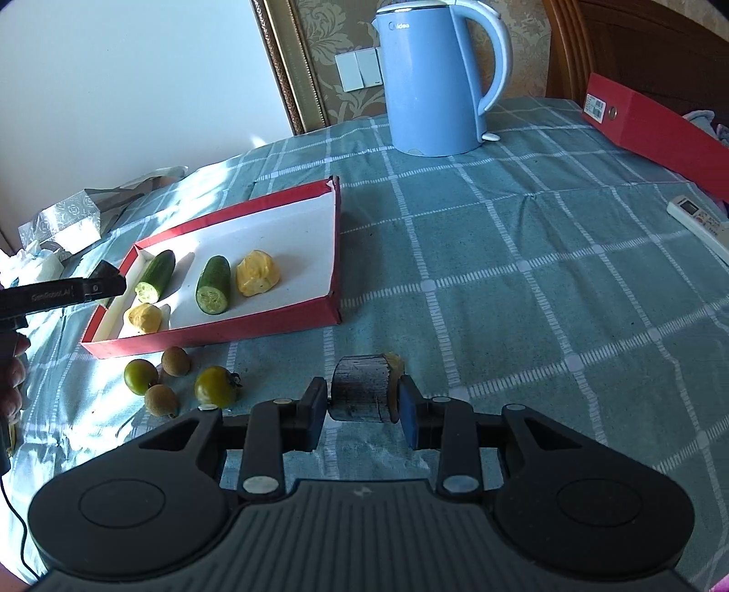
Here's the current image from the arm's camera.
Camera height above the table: 0.213 m
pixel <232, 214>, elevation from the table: 0.025 m
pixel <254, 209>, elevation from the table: 0.024 m
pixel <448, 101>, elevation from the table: 0.078 m
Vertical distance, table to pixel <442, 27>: 0.187 m
